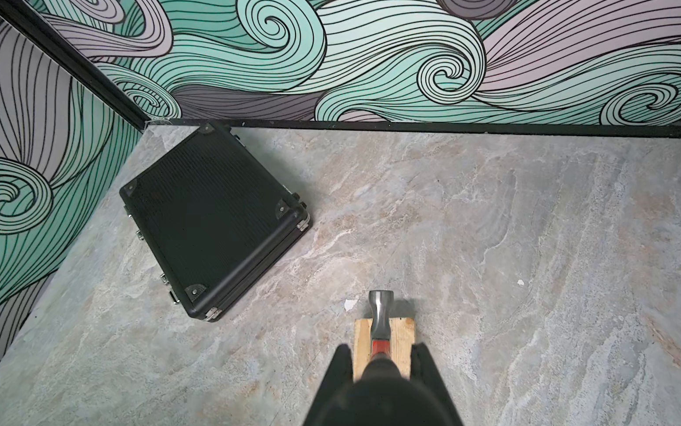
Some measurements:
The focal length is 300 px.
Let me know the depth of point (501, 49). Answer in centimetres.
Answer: 42.4cm
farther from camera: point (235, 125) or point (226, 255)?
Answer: point (235, 125)
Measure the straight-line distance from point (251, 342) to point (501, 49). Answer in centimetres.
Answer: 56.5cm
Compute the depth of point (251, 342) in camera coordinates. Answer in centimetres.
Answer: 46.1cm
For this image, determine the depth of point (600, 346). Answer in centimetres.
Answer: 34.9cm
